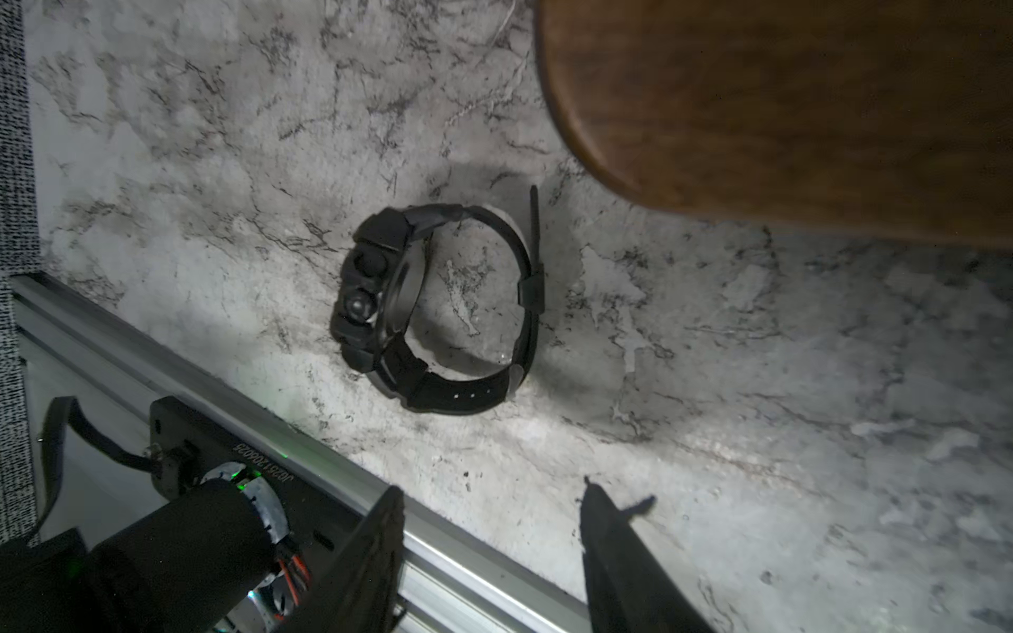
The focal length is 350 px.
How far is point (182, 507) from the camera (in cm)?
18.5
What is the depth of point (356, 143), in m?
0.162
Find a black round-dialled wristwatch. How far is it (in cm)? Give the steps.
Pixel: (385, 262)
Edge pixels: (332, 313), (543, 297)
Apparent size = √((543 − 332)² + (313 − 297)²) = 212 px
Real size ≈ 7.0 cm
Depth = focal length × real size ÷ apparent size = 350 × 7.0 ÷ 212 = 11.6 cm
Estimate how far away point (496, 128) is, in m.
0.138
